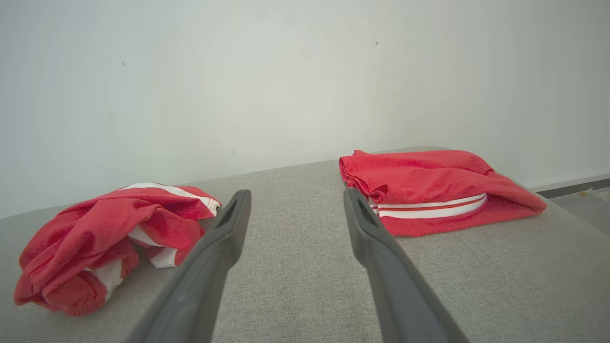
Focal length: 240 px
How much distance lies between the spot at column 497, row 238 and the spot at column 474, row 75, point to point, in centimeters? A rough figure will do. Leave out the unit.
50
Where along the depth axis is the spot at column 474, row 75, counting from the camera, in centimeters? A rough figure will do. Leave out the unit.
55
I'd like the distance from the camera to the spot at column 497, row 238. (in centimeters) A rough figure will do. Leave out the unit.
23
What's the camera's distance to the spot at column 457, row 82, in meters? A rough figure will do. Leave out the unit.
0.55
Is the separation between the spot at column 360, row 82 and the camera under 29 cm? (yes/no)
no
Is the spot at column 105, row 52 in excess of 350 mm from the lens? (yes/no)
yes
